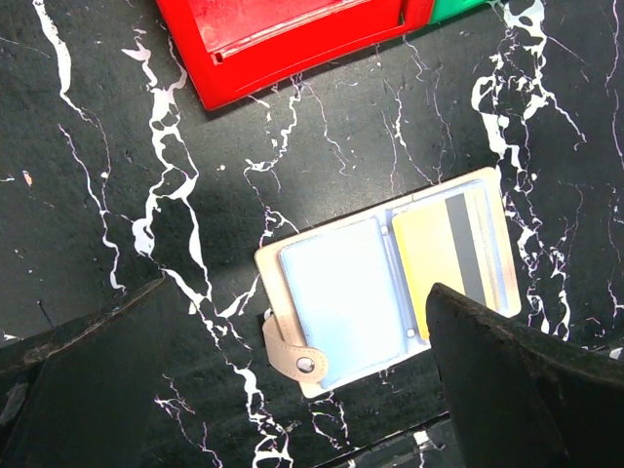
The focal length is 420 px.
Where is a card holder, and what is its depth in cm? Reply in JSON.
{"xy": [351, 273], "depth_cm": 25.3}
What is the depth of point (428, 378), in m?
0.289
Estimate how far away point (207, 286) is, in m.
0.244
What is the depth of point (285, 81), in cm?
23.0
